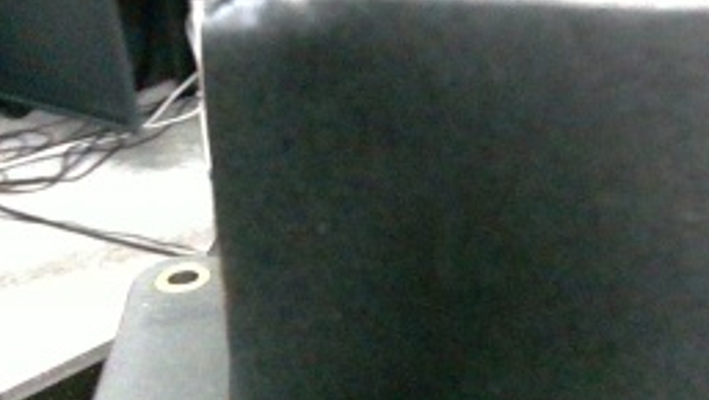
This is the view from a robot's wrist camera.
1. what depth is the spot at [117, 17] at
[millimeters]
1447 millimeters.
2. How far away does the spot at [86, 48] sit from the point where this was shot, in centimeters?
151.8 centimeters.
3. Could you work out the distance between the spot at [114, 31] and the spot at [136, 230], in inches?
18.6 inches.
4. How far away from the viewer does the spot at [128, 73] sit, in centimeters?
153.4 centimeters.
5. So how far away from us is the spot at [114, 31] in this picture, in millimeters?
1459 millimeters.
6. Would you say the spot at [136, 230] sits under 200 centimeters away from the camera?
Yes.
